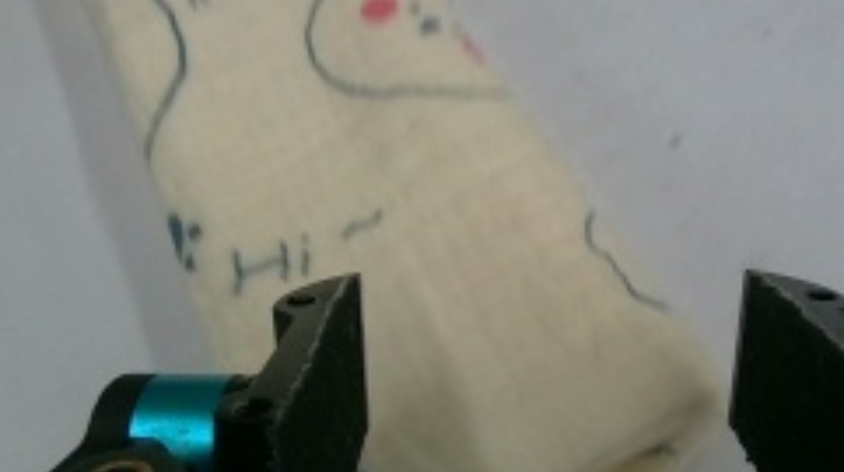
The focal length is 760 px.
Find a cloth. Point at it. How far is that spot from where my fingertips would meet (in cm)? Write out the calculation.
Where the fingertips would meet: pixel (531, 362), depth ≈ 11.2 cm
Cloth: pixel (344, 155), depth ≈ 14.3 cm
Ahead = object depth - fingertip depth = 14.3 - 11.2 = 3.1 cm
Right of the fingertips ≈ -3.3 cm
Down from the fingertips ≈ -3.7 cm
Straight-line distance = sqrt(ahead^2 + right^2 + down^2) = sqrt(3.1^2 + (-3.3)^2 + (-3.7)^2) = 5.8 cm
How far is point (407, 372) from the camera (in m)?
0.11
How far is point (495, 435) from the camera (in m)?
0.10
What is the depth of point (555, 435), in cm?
10.0
